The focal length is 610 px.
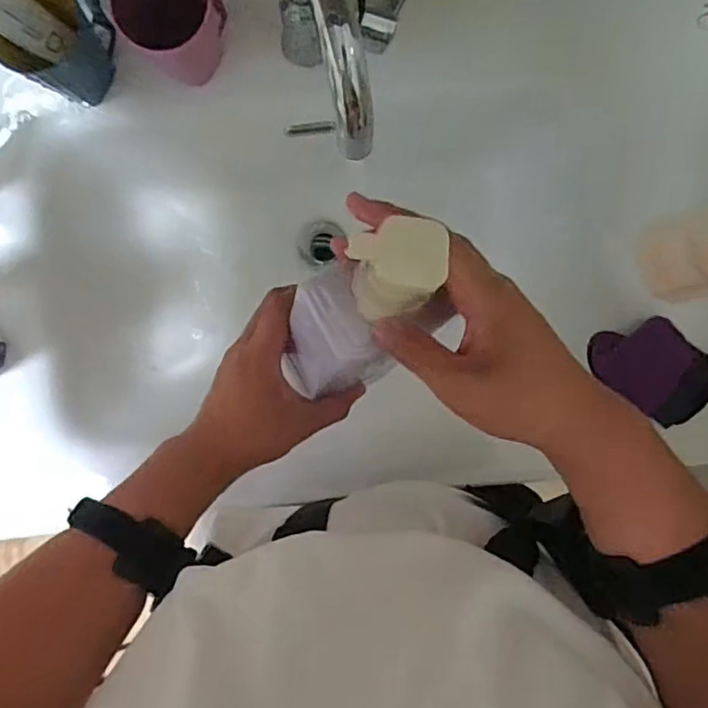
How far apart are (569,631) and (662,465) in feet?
0.305

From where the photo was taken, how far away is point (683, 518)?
0.286 m

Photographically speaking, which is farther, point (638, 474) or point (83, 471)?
point (83, 471)

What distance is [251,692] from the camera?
237 millimetres

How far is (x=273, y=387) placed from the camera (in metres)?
0.422

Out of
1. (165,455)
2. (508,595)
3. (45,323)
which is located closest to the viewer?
(508,595)

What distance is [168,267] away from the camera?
0.696 metres

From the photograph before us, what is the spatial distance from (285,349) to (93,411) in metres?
0.304

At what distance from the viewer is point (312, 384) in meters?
0.437

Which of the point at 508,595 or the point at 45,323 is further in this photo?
the point at 45,323

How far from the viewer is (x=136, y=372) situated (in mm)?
672

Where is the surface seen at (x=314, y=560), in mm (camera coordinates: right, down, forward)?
(-19, 102, 301)

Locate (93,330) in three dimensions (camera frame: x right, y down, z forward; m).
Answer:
(-0.273, -0.025, 0.642)

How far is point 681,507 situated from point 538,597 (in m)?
0.081

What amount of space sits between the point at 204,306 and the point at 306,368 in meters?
0.334

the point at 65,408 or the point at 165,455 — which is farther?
the point at 65,408

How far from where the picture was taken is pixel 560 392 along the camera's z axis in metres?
0.307

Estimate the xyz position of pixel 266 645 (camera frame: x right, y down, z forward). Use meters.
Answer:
(-0.037, 0.125, 0.262)

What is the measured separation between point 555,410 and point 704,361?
34.9 centimetres

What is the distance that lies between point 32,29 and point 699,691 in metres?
0.620

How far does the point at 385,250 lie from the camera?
0.918 feet

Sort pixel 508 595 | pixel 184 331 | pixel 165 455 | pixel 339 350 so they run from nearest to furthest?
1. pixel 508 595
2. pixel 339 350
3. pixel 165 455
4. pixel 184 331

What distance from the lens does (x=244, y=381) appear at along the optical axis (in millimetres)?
413
